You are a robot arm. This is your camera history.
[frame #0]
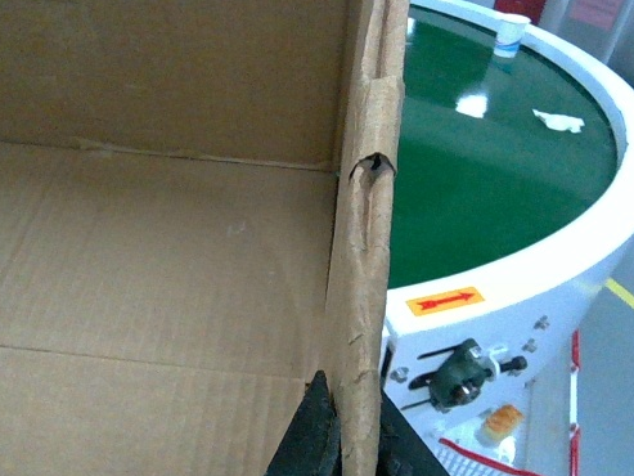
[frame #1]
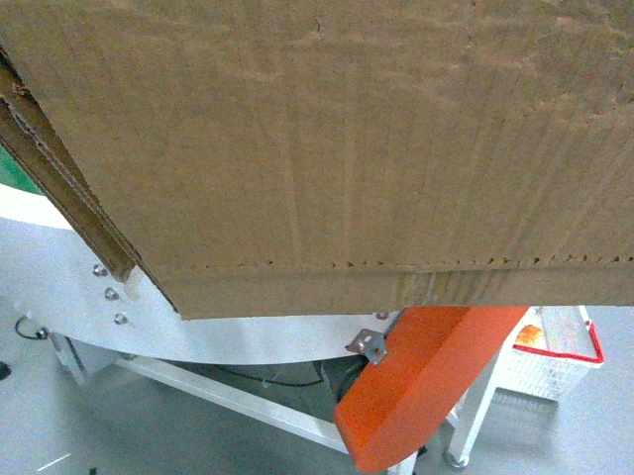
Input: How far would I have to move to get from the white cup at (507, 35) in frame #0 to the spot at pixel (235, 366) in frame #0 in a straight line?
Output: 1295 mm
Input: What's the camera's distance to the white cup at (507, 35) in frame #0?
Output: 1308 mm
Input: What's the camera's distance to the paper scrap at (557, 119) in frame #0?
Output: 1045 mm
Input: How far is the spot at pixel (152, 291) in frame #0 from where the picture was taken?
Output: 282 mm
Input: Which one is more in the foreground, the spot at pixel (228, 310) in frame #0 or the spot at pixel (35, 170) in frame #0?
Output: the spot at pixel (228, 310) in frame #0
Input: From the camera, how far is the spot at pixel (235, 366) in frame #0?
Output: 258 mm
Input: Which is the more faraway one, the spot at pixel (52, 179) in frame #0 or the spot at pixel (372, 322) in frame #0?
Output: the spot at pixel (52, 179) in frame #0
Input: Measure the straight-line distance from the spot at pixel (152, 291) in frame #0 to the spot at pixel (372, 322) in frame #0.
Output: 228 mm
